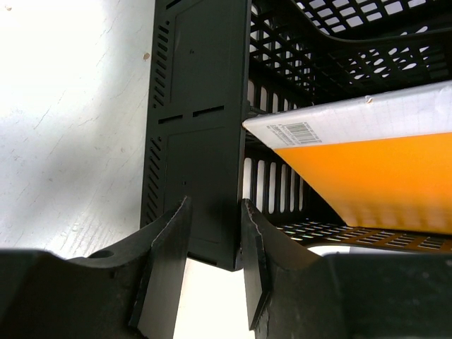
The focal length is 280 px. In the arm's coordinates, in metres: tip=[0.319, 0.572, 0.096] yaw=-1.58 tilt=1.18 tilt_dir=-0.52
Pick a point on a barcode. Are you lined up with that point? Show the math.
Barcode: at (300, 132)
Where the gripper would land if lowered vertically: (214, 204)
Offset right in the image ≈ 0.016 m
Offset up in the image ≈ 0.037 m
Image right, in the arm's axes = (cos(yaw), sin(yaw)) = (cos(-1.58), sin(-1.58)) = (-0.009, -1.000)
Image up, in the arm's axes = (-sin(yaw), cos(yaw)) = (1.000, -0.009)
Move = offset right * image right + offset up * image up = 0.016 * (-0.009, -1.000) + 0.037 * (1.000, -0.009) = (0.037, -0.016) m
New position = tip + move = (0.319, 0.572) + (0.037, -0.016) = (0.356, 0.556) m
Distance to move = sqrt(0.037^2 + (-0.016)^2) = 0.040 m
Lined up (within 0.02 m)? 0.040 >= 0.02, so no
